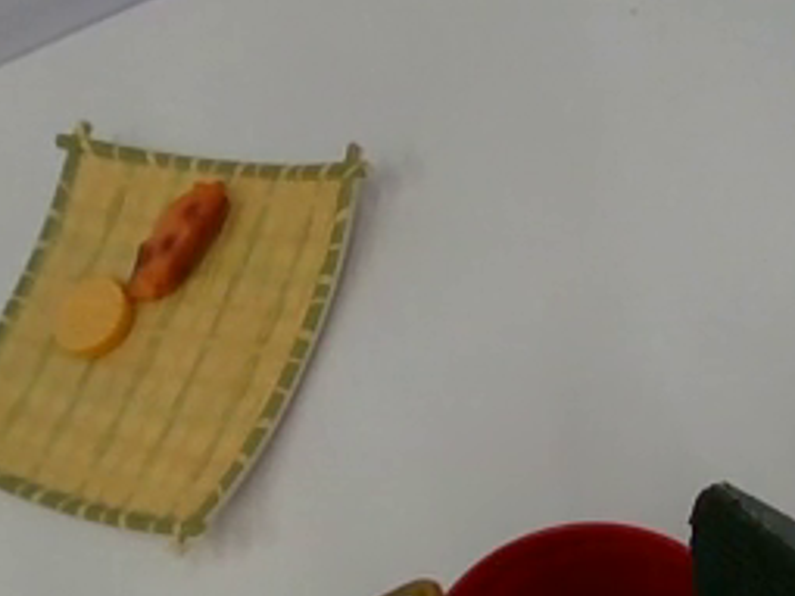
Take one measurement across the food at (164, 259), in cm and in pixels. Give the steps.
Real span ≈ 7.9 cm
Opposite edges: (135, 302), (219, 182)
Span in pixels = √((219 − 135)² + (302 − 182)²) = 146 px
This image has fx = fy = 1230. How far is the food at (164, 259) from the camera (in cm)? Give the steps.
Depth = focal length × real span / span in pixels = 1230 × 7.9 / 146 = 66.6 cm
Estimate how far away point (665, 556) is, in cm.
33.7
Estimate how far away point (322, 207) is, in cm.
62.9
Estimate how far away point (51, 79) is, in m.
0.807
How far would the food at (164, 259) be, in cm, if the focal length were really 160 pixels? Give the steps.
Depth = focal length × real span / span in pixels = 160 × 7.9 / 146 = 8.7 cm
